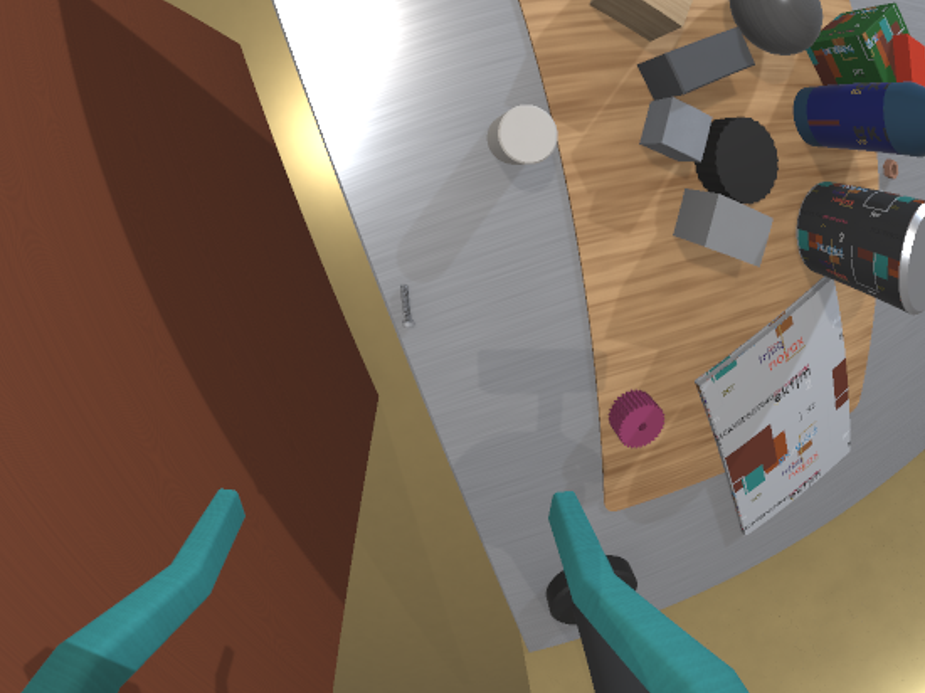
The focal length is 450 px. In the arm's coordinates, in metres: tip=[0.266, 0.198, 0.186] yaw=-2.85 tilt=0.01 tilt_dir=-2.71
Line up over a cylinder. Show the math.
Cylinder: pixel (522, 135)
Going straight down, the gripper lands at: (409, 297)
Offset right in the image ~ 0.059 m
Offset up in the image ~ 0.095 m
Image right, in the arm's axes = (cos(yaw), sin(yaw)) = (cos(-2.85), sin(-2.85)) = (-0.958, -0.287)
Image up, in the arm's axes = (-sin(yaw), cos(yaw)) = (0.287, -0.958)
Move = offset right * image right + offset up * image up = 0.059 * (-0.958, -0.287) + 0.095 * (0.287, -0.958) = (-0.029, -0.108) m
New position = tip + move = (0.266, 0.198) + (-0.029, -0.108) = (0.237, 0.090) m
Length of the move = sqrt((-0.029)**2 + (-0.108)**2) = 0.112 m
Already lined up (within 0.02 m)? 0.112 >= 0.02, so no
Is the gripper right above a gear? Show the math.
Gear: pixel (636, 419)
Going straight down, the gripper lands at: (409, 297)
Offset right in the image ~ 0.153 m
Offset up in the image ~ -0.081 m
Image right, in the arm's axes = (cos(yaw), sin(yaw)) = (cos(-2.85), sin(-2.85)) = (-0.958, -0.287)
Image up, in the arm's axes = (-sin(yaw), cos(yaw)) = (0.287, -0.958)
Move = offset right * image right + offset up * image up = 0.153 * (-0.958, -0.287) + (-0.081) * (0.287, -0.958) = (-0.170, 0.034) m
New position = tip + move = (0.266, 0.198) + (-0.170, 0.034) = (0.096, 0.232) m
Length of the move = sqrt((-0.170)**2 + 0.034**2) = 0.173 m
Lined up (within 0.02 m)? 0.173 >= 0.02, so no
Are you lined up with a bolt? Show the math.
Bolt: pixel (406, 306)
Going straight down, the gripper lands at: (409, 297)
Offset right in the image ~ -0.002 m
Offset up in the image ~ -0.005 m
Image right, in the arm's axes = (cos(yaw), sin(yaw)) = (cos(-2.85), sin(-2.85)) = (-0.958, -0.287)
Image up, in the arm's axes = (-sin(yaw), cos(yaw)) = (0.287, -0.958)
Move = offset right * image right + offset up * image up = -0.002 * (-0.958, -0.287) + (-0.005) * (0.287, -0.958) = (0.000, 0.005) m
New position = tip + move = (0.266, 0.198) + (0.000, 0.005) = (0.266, 0.203) m
Length of the move = sqrt(0.000**2 + 0.005**2) = 0.005 m
Lined up (within 0.02 m)? 0.005 < 0.02, so yes
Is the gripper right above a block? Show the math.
Block: pixel (724, 226)
Going straight down, the gripper lands at: (409, 297)
Offset right in the image ~ 0.185 m
Offset up in the image ~ 0.055 m
Image right, in the arm's axes = (cos(yaw), sin(yaw)) = (cos(-2.85), sin(-2.85)) = (-0.958, -0.287)
Image up, in the arm's axes = (-sin(yaw), cos(yaw)) = (0.287, -0.958)
Move = offset right * image right + offset up * image up = 0.185 * (-0.958, -0.287) + 0.055 * (0.287, -0.958) = (-0.161, -0.106) m
New position = tip + move = (0.266, 0.198) + (-0.161, -0.106) = (0.105, 0.092) m
Length of the move = sqrt((-0.161)**2 + (-0.106)**2) = 0.193 m
Lined up (within 0.02 m)? 0.193 >= 0.02, so no
